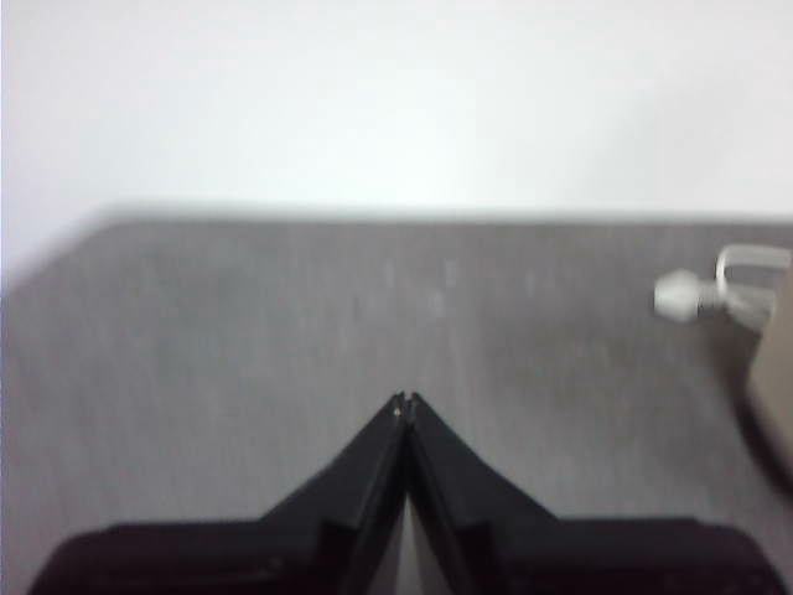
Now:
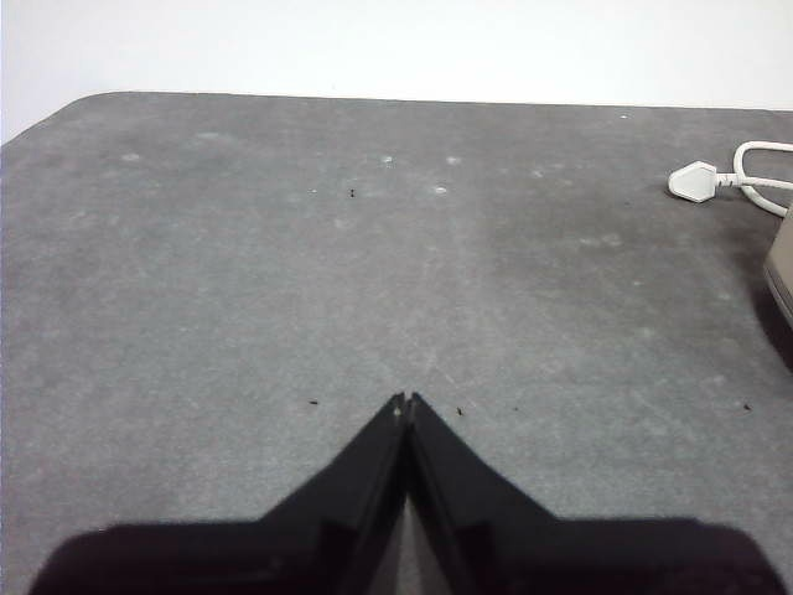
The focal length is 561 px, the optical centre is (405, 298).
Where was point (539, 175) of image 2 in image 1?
[532, 287]
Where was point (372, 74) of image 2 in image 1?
[376, 193]
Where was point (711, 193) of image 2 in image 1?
[695, 302]
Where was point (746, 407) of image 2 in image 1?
hidden
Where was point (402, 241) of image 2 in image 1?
[401, 352]
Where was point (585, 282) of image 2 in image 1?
[575, 393]
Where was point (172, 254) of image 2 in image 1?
[185, 368]
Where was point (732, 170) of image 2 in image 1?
[715, 277]
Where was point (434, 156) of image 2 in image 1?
[433, 272]
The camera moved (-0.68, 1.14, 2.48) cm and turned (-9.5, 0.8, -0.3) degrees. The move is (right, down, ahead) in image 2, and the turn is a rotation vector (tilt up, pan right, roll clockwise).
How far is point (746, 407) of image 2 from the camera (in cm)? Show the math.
Same point in image 1: hidden, so can't triangulate
Depth ≈ 28.1 cm
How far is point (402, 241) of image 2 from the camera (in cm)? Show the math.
Same point in image 1: (401, 352)
Lens distortion: small
With the camera's turn undone = (401, 352) rotated by (9.5, -0.8, 0.3) degrees = (393, 259)
Shift in y = 259 - 241 = 18 px
Pixels from centre = 259 - 298 = -39 px
Depth = (focal length × move down - pixels from centre × move ahead) / shift = (561 × 1.14 - (-39) × 2.48) / 18 = (639.54 - (-96.72)) / 18 = 736.26 / 18 = 40.9 cm
